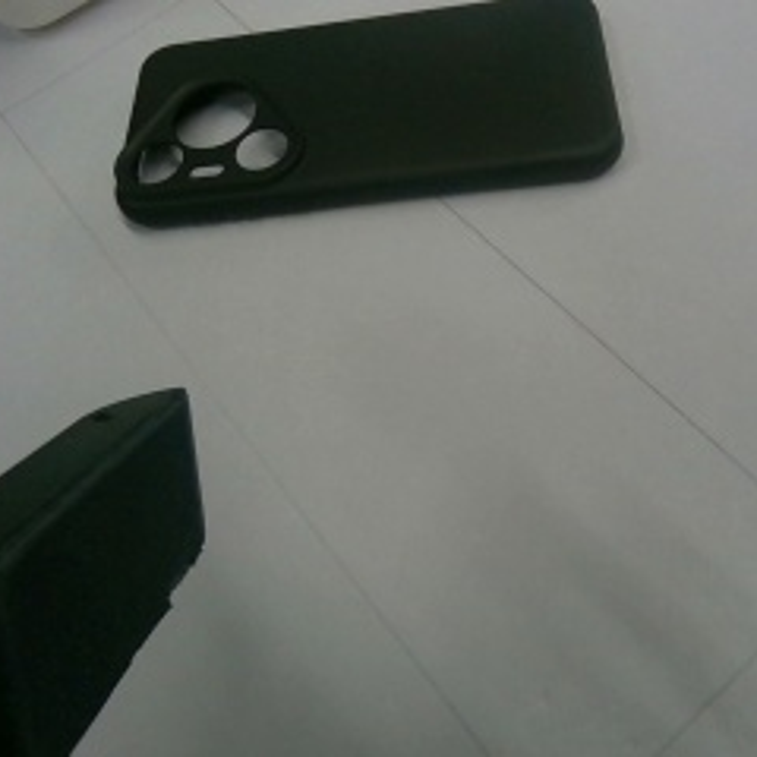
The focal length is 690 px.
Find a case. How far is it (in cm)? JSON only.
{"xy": [389, 102], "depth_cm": 22.5}
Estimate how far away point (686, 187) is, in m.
0.212
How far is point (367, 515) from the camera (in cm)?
18.0
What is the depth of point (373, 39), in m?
0.238
